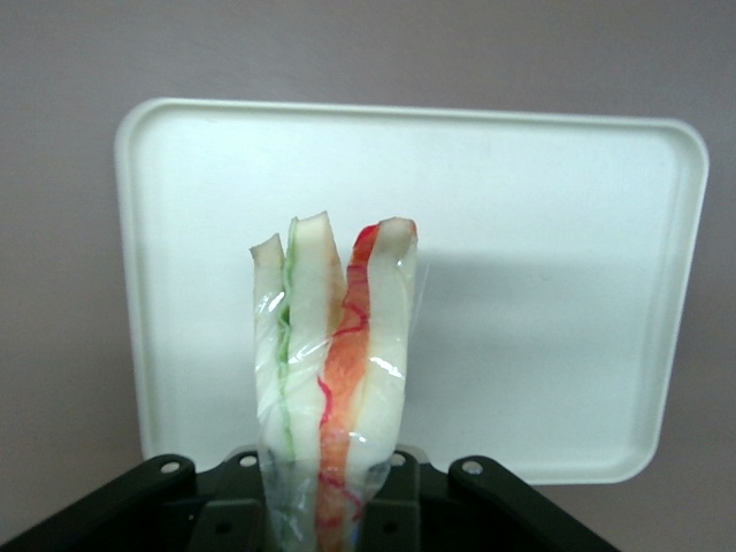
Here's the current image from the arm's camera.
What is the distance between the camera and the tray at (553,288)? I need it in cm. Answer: 31.5 cm
